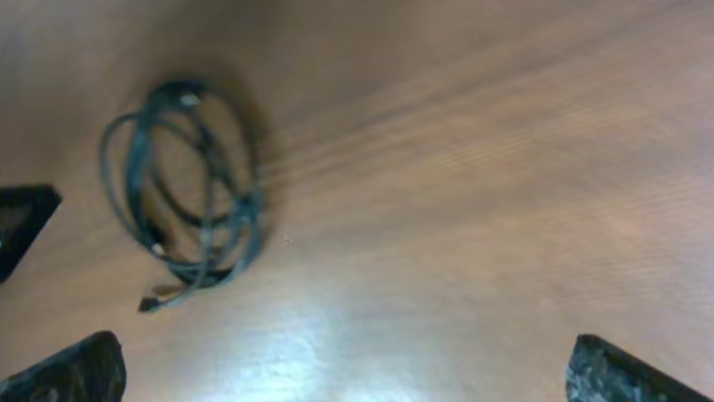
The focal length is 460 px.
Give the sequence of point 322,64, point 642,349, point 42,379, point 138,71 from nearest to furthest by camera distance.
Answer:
point 42,379
point 642,349
point 322,64
point 138,71

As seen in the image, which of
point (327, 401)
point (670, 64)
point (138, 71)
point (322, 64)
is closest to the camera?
point (670, 64)

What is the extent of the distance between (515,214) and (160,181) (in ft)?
1.025

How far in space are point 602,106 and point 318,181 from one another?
182 millimetres

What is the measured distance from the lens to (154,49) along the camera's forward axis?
0.388 metres

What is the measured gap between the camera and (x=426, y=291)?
30.4 centimetres

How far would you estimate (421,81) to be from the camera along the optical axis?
27.7 cm

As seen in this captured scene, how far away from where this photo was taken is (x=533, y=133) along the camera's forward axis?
25.1 centimetres

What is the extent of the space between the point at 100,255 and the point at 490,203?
16.91 inches

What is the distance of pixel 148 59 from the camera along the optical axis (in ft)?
1.290

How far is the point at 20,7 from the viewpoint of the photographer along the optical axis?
480mm

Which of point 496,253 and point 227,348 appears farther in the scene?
point 227,348

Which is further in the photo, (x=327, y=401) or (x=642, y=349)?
(x=327, y=401)

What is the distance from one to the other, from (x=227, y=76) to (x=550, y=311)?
278 millimetres

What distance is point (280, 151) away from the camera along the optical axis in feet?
1.122

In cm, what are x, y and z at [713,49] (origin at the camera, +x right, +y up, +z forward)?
(15.8, 6.7, 20.6)

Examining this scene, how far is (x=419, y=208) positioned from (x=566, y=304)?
100mm

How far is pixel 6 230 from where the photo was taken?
0.904ft

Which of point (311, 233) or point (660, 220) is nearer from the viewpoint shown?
point (660, 220)

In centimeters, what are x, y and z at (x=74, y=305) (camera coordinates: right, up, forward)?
(-34.3, -12.7, 55.2)

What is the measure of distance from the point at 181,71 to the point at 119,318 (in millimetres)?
296

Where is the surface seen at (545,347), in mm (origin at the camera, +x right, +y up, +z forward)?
(110, -85, 272)

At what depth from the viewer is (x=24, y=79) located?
0.506 meters
